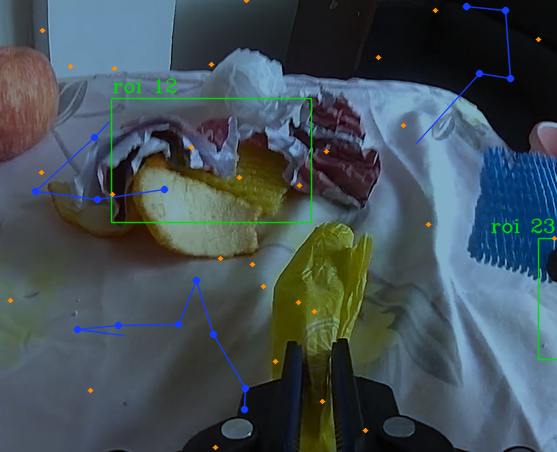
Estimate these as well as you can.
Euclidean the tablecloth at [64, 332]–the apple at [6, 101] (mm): 154
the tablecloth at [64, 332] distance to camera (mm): 150
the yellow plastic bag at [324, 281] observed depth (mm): 144
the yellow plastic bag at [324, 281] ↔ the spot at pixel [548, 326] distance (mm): 157
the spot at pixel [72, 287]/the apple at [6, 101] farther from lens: apple at [6, 101]
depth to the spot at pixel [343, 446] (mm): 73
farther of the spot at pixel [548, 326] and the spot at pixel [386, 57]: spot at pixel [386, 57]
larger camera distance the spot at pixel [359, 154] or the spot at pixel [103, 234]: spot at pixel [359, 154]
